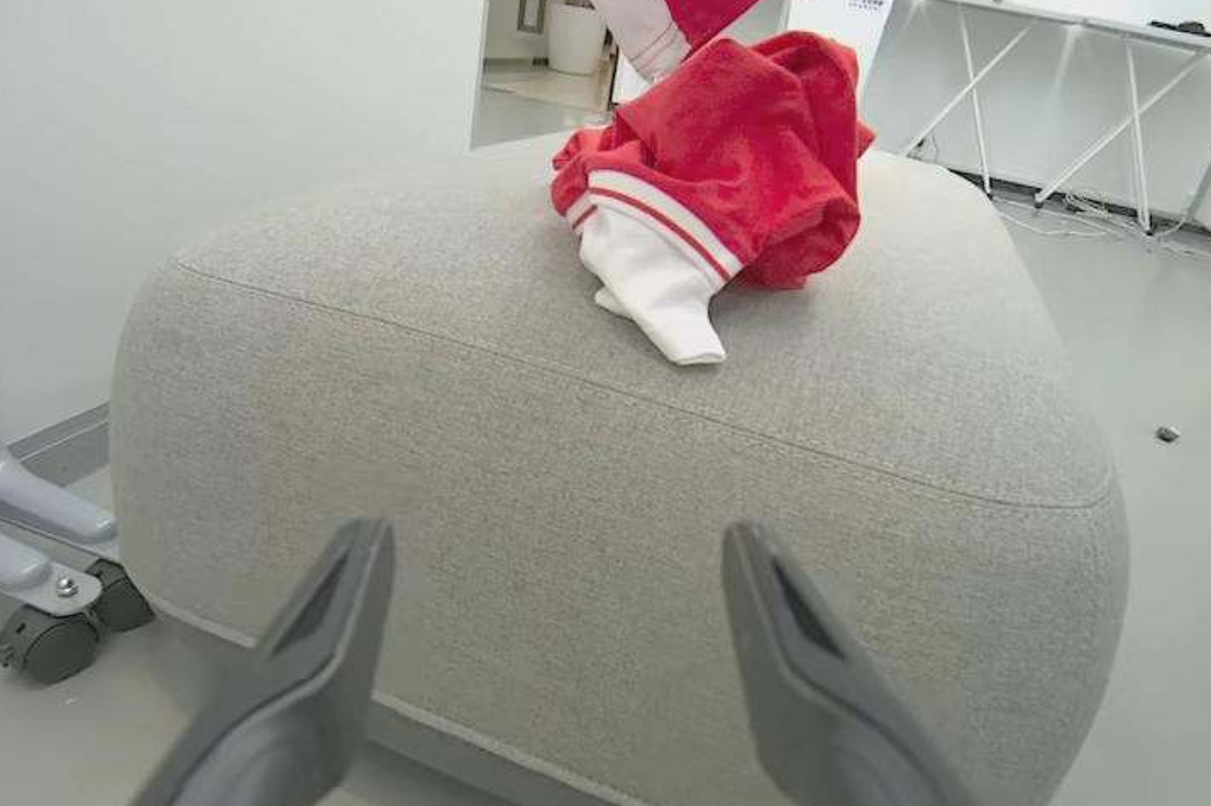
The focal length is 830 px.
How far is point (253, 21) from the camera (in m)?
0.83
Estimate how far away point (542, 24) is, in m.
4.44
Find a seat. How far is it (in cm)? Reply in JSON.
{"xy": [634, 478], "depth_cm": 36.8}
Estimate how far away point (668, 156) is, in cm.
38.7
